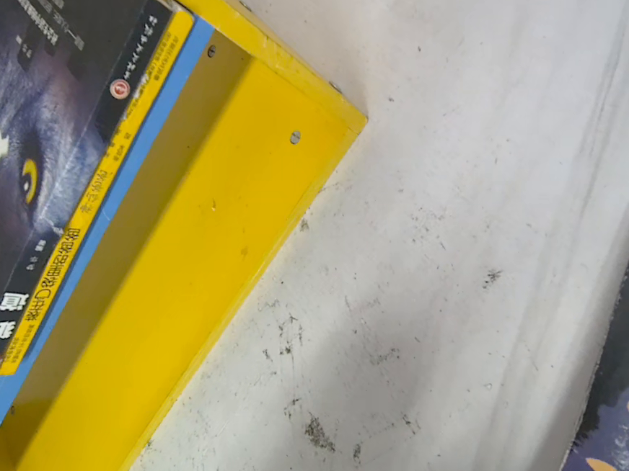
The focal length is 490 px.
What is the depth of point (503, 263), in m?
0.281
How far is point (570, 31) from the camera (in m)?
0.273
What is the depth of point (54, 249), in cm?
24.4
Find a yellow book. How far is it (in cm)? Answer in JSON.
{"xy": [174, 35], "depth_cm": 21.6}
